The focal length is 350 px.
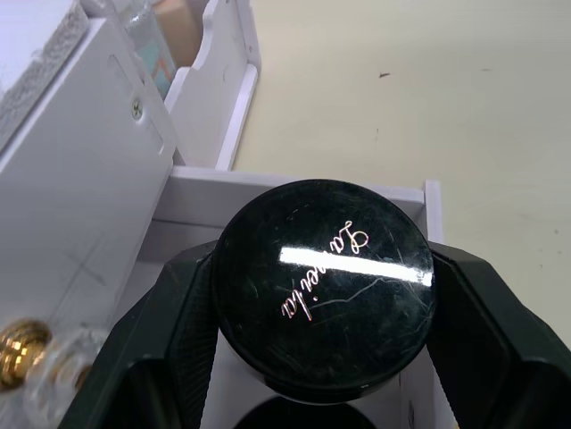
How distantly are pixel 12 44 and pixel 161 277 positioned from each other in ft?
0.196

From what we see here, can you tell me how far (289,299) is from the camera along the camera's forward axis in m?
0.072

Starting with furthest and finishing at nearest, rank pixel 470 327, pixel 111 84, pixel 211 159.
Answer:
pixel 211 159
pixel 111 84
pixel 470 327

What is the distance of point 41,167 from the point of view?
6.8cm

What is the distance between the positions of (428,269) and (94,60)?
89mm

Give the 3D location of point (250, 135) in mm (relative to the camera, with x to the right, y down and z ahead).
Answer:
(-22, -47, 215)

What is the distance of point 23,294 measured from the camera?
65 mm

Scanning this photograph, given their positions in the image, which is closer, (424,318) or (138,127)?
(424,318)

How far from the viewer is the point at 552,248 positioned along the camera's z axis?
0.155 meters

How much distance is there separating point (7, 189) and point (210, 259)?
40 mm

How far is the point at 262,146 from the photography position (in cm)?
21.0

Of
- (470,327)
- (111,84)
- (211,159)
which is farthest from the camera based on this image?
(211,159)

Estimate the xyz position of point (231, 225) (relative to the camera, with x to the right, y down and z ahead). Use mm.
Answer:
(-13, 3, 81)

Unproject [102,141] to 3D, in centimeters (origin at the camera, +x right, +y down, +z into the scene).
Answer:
(-4.5, -1.7, 8.4)

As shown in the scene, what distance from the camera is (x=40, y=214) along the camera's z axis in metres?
0.068

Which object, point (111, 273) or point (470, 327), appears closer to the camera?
point (470, 327)

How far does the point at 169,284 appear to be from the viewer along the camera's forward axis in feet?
0.232

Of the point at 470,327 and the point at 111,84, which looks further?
the point at 111,84

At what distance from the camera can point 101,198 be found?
0.277 feet

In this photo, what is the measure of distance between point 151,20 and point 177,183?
0.213ft

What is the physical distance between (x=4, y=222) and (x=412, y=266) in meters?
0.079

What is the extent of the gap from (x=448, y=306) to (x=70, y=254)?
0.082 meters

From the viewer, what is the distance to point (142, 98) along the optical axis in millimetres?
101
